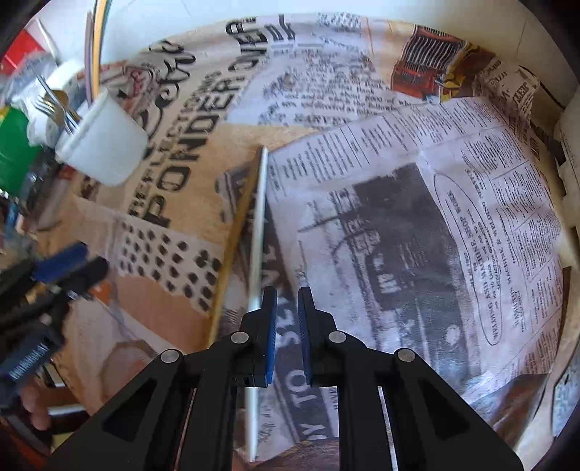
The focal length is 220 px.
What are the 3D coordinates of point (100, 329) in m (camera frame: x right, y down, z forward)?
(-0.192, 0.095, 0.162)

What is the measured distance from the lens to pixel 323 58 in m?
0.190

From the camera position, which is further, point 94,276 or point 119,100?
point 119,100

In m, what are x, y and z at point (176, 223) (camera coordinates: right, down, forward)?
(-0.088, -0.013, 0.168)

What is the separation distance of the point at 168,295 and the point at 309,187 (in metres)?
0.132

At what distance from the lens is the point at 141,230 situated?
176 millimetres

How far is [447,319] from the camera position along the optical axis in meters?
0.106

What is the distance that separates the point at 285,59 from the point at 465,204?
9.47 inches

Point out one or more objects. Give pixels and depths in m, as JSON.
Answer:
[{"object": "cup", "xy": [105, 144], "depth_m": 0.154}, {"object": "brown stick", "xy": [232, 246], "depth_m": 0.150}, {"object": "white stick", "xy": [259, 232], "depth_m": 0.145}]

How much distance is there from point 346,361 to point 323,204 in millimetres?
102

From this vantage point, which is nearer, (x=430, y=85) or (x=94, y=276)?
(x=94, y=276)

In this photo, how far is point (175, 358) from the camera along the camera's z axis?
6.2 centimetres

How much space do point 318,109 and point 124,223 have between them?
0.705ft

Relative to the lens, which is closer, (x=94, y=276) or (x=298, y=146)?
(x=94, y=276)

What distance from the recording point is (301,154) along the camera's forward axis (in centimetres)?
15.9

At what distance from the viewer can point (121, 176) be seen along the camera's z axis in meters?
0.195

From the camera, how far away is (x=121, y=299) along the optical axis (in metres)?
0.163

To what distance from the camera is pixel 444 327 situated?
0.105 metres
